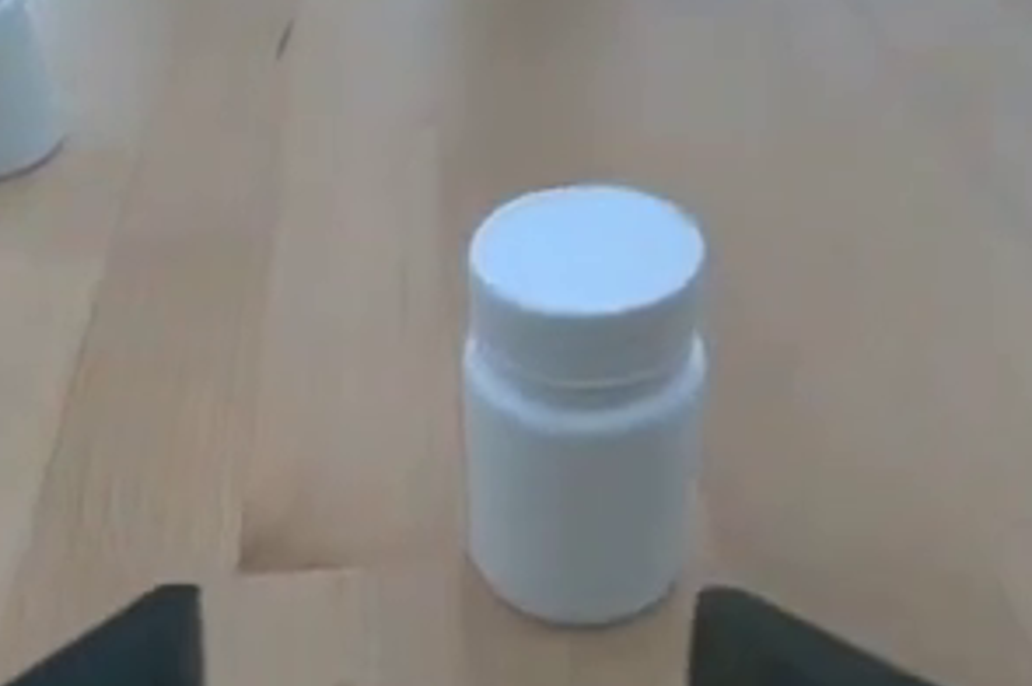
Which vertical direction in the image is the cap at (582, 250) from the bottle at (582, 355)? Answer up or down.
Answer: up
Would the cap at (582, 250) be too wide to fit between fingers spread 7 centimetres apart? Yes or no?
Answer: No.
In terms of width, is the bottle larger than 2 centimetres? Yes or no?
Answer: Yes.
